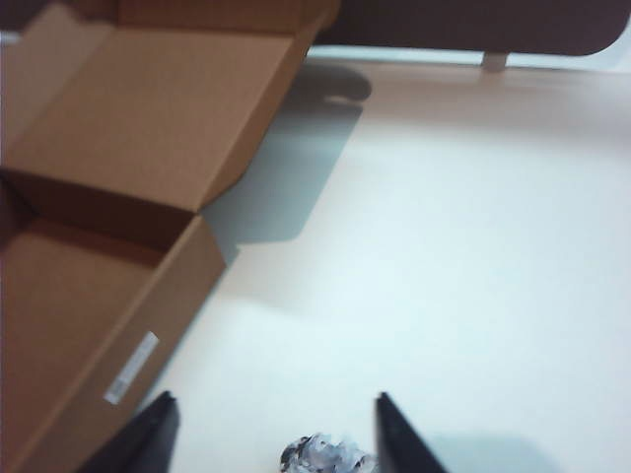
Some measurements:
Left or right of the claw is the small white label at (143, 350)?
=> left
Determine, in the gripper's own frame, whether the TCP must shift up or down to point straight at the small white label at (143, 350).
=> down
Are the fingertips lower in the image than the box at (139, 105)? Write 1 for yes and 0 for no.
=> 1
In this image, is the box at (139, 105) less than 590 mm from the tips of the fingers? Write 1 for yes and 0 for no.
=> 1
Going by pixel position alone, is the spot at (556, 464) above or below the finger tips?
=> below
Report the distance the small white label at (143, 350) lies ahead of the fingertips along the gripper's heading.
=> about 129 mm
